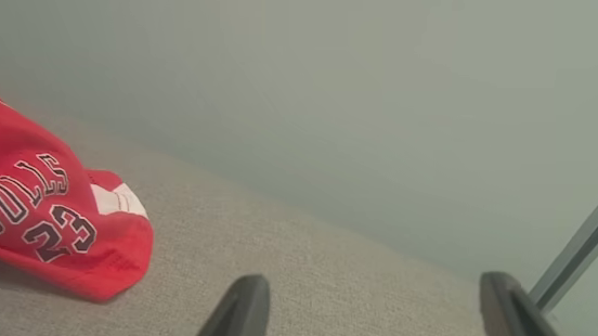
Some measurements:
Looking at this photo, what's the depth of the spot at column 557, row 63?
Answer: Estimated at 0.723 m.
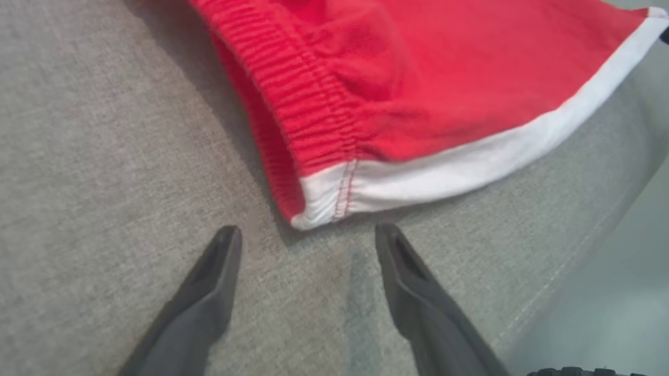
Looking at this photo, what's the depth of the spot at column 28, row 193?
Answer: Estimated at 0.082 m.
